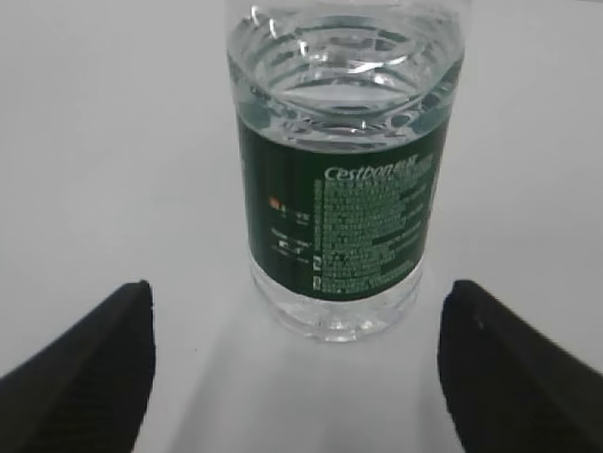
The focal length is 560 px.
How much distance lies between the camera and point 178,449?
6.51 inches

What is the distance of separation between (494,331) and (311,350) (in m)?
0.098

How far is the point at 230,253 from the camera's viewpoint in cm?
21.8

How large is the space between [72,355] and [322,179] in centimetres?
7.1

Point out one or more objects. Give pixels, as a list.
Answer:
- Yibao mineral water (336, 200)

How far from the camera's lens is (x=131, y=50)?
337 mm

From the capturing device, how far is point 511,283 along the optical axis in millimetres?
205

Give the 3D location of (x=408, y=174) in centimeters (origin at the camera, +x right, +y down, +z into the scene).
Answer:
(2.7, -1.3, 14.2)

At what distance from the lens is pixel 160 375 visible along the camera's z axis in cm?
18.2

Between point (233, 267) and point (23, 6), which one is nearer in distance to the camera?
point (233, 267)

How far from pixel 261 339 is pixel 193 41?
0.734 ft

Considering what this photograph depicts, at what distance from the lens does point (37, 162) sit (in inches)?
10.22

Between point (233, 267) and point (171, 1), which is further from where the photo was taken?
point (171, 1)

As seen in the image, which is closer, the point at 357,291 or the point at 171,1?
the point at 357,291

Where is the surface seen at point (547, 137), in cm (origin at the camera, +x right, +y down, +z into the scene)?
(11.7, -4.3, 26.7)

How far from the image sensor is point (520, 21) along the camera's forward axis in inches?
14.00

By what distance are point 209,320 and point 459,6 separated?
0.291 meters

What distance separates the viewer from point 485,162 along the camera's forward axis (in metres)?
0.255
